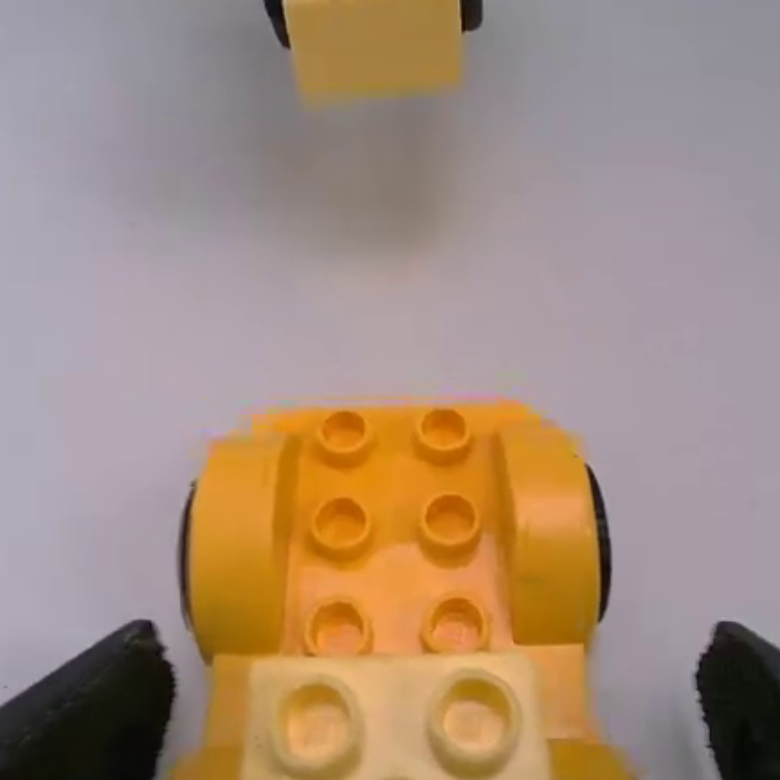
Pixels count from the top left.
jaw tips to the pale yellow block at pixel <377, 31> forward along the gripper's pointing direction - 0.075 metres
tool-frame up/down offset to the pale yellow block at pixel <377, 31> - up 0.078 metres
